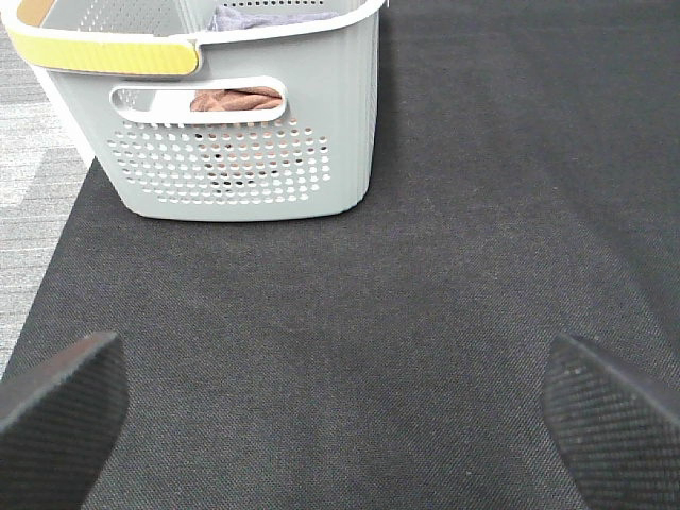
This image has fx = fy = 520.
Locate a grey perforated basket and estimate the distance from the camera (centimetres). If it isn't there, say "not visible".
Answer:
(243, 159), 41.0cm
What's the depth to the surface at (183, 245)? Report lengths in centimetres. Number only.
Answer:
46.5
Find the distance between the brown towel and the camera. Report lengths in centimetres. Number only. If it isn't there, say "not visible".
Answer:
46.3
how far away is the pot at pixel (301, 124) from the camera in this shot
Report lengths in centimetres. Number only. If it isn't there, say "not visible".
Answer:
not visible
